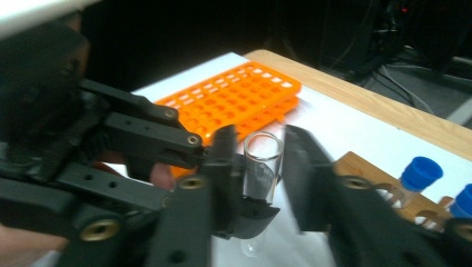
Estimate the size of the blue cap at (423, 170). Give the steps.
Physical size ≈ 2.2 cm
Edge pixels: (407, 188), (433, 161)
Apparent size = √((433 − 407)² + (188 − 161)²) = 37 px
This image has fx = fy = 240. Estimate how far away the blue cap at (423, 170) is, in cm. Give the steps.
Distance = focal length × physical size ÷ apparent size = 240 × 2.2 ÷ 37 = 14.3 cm
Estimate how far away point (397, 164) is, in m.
0.30
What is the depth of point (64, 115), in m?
0.11
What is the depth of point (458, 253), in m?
0.05
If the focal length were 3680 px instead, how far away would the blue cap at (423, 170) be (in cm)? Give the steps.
Distance = focal length × physical size ÷ apparent size = 3680 × 2.2 ÷ 37 = 218.8 cm
